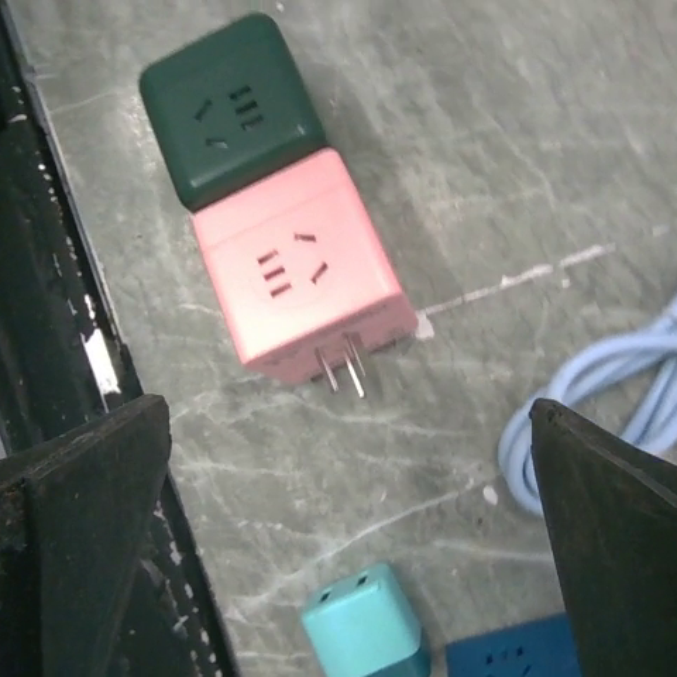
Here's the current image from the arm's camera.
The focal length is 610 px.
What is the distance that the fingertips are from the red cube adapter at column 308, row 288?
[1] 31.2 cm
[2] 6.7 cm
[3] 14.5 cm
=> [2]
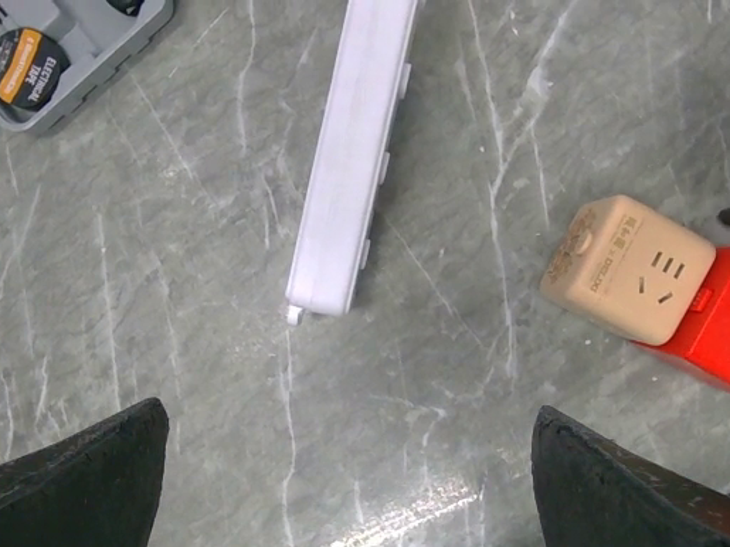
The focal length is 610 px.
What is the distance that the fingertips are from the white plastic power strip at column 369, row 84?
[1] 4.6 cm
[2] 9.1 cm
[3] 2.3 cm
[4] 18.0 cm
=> [4]
